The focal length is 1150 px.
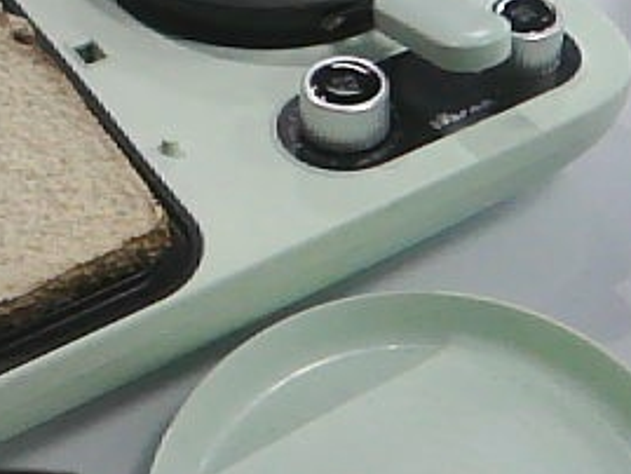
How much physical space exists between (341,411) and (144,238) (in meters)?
0.10

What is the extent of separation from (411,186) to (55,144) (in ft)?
0.41

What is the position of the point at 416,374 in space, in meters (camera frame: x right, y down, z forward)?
(0.037, 0.051, 0.424)

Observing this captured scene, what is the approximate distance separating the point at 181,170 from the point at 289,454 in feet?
0.36

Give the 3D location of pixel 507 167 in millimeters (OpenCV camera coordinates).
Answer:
(74, -27, 441)

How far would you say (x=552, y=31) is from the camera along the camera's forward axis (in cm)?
44.9

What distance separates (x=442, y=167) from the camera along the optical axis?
42.4 centimetres

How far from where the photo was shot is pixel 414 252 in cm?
47.4

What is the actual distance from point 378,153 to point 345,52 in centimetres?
6.4

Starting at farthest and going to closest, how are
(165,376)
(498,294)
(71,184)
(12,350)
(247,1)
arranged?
(247,1)
(498,294)
(165,376)
(71,184)
(12,350)

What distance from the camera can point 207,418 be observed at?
39.9 centimetres

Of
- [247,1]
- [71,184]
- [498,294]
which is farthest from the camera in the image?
[247,1]

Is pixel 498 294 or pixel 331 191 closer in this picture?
pixel 331 191

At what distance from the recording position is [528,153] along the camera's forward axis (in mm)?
442

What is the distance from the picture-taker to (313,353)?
0.42 meters

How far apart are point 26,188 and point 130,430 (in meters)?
0.09

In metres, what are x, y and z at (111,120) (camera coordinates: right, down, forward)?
(-0.077, -0.044, 0.443)

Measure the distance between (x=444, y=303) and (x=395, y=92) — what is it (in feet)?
0.28

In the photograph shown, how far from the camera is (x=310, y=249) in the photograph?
0.40 meters

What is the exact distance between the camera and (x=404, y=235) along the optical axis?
1.415 ft

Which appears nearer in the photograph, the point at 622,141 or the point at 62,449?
the point at 62,449

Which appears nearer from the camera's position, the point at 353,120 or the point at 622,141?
the point at 353,120

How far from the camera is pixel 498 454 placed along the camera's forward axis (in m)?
0.40
